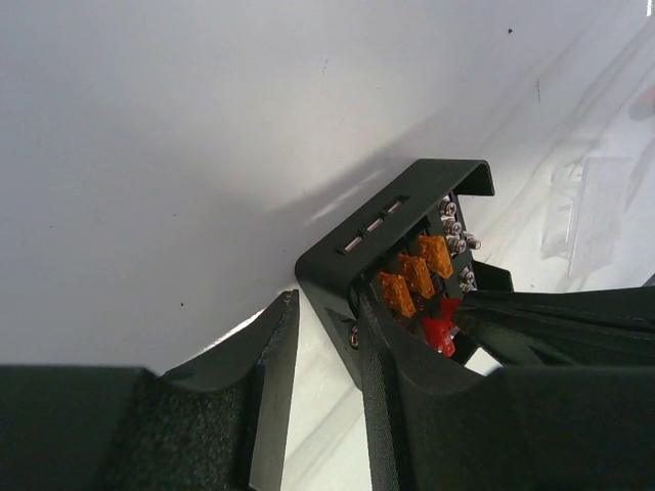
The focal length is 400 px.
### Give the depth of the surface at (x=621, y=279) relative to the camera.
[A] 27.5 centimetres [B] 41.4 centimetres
B

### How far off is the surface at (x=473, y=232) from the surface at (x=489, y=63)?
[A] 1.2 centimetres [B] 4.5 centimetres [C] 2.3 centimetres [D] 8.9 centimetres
D

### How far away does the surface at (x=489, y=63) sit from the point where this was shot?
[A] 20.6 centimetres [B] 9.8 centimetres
A

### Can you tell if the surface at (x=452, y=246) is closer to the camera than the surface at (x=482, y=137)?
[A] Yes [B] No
A

